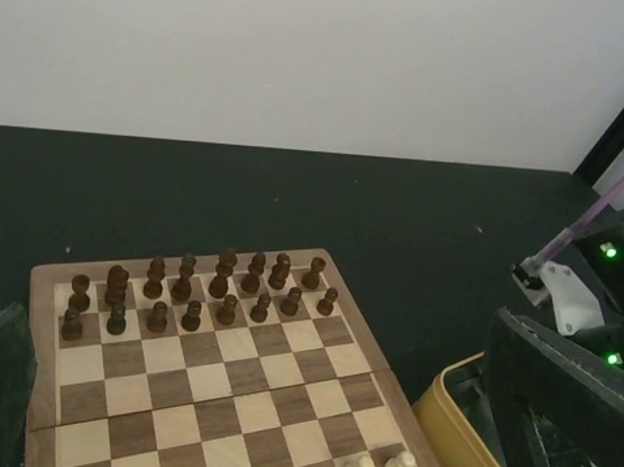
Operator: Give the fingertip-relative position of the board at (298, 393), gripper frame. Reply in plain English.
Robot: 1.1 inches to the right, 10.3 inches down and 8.3 inches forward in the gripper frame.
